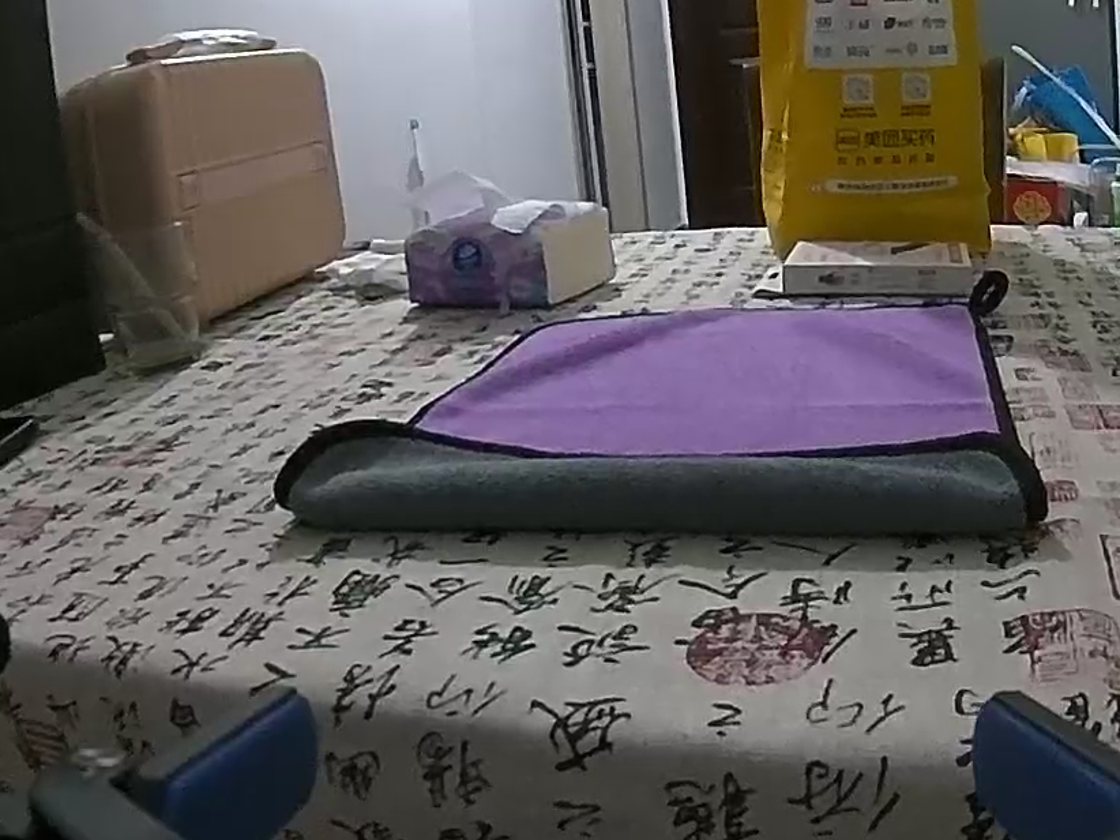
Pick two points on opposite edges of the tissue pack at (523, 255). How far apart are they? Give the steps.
Physical span ~ 16.3 cm
Edge pixels: (406, 255), (612, 255)
Span in pixels = 612 - 406 = 206 px
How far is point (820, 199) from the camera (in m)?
0.786
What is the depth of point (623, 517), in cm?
37.4
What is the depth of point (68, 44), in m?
3.266
